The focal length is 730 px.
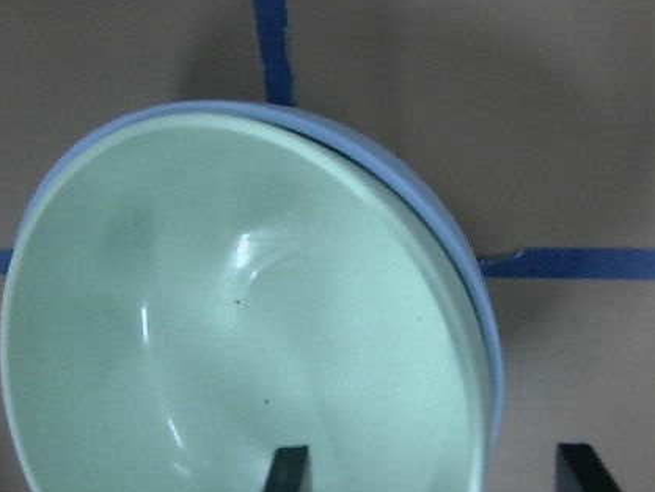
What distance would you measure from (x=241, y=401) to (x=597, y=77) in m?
0.140

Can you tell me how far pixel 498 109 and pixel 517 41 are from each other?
19 millimetres

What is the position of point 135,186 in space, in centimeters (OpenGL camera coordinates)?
(-5.0, 1.6, -19.6)

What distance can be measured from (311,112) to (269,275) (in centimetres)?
5.0

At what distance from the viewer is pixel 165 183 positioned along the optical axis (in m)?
0.199

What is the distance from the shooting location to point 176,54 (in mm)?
223

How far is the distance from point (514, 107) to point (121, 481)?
152mm

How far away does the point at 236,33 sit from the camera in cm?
21.5

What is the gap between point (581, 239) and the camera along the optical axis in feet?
0.671

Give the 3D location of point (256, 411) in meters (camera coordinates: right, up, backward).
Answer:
(-0.021, -0.050, -0.227)

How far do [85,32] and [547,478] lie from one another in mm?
205

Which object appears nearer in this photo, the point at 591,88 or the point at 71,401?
the point at 591,88

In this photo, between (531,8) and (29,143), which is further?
(29,143)

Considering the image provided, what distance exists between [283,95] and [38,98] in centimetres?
8.6

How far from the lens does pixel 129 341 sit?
0.725 feet

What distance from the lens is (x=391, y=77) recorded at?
0.672 ft

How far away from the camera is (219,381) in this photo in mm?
228

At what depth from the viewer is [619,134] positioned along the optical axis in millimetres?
191

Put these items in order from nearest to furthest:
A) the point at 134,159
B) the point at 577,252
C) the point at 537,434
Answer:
the point at 134,159
the point at 577,252
the point at 537,434

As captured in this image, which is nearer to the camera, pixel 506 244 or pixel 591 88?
pixel 591 88

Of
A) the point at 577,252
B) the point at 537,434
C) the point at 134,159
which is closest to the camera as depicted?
the point at 134,159

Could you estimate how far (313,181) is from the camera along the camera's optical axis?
0.662ft

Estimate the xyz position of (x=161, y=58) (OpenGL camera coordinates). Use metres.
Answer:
(-0.051, 0.057, -0.225)
